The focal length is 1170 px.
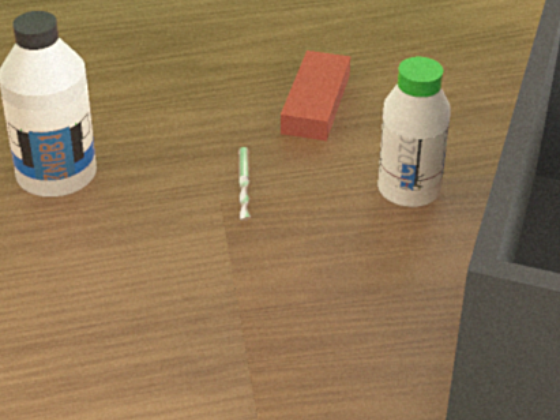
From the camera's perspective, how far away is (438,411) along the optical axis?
2.307 ft

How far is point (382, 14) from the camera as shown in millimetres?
1037

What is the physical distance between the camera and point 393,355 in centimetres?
73.5

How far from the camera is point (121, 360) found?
0.73 meters

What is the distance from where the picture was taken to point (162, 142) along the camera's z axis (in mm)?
896

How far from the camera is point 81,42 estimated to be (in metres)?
1.00

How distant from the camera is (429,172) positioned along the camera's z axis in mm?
822
